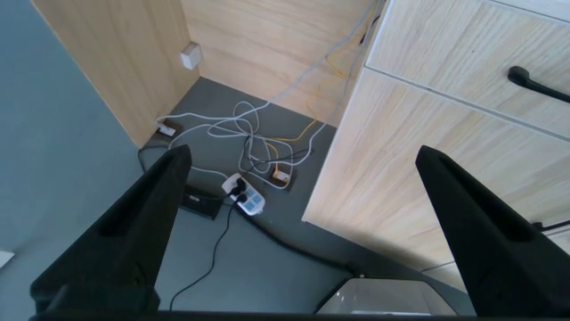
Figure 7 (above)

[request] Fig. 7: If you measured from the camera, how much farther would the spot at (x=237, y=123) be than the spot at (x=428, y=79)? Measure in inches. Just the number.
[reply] 29.0
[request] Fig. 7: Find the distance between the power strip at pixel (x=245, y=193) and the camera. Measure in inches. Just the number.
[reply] 38.7
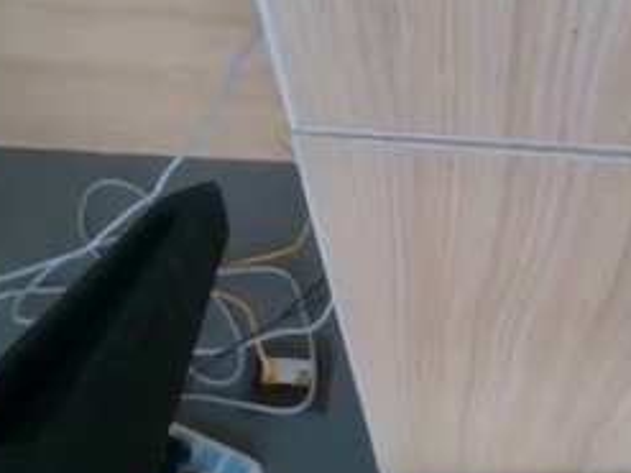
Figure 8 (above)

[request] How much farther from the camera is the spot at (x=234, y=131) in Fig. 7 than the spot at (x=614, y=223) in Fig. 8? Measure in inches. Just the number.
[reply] 28.5
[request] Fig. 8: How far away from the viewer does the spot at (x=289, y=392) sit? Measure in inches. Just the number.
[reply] 38.5
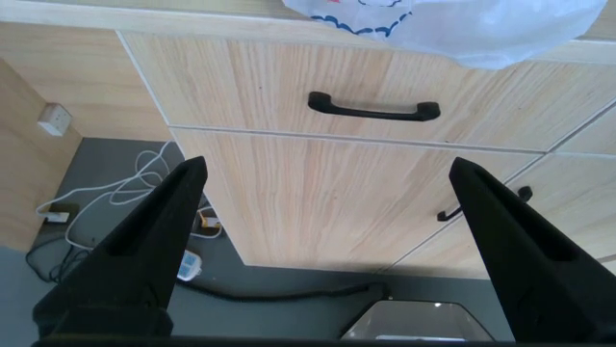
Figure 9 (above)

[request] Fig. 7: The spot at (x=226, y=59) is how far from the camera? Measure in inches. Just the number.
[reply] 42.0
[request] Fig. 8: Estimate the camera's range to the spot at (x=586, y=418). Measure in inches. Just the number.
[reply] 24.6
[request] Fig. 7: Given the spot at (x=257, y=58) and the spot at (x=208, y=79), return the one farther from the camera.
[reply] spot at (x=208, y=79)
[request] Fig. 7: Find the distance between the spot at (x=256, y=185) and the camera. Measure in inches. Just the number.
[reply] 40.0
